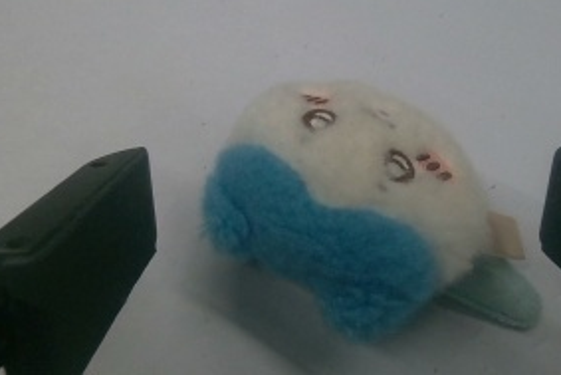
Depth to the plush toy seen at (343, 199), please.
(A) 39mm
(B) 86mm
(B)
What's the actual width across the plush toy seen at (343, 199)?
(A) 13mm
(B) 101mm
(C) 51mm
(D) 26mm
(C)
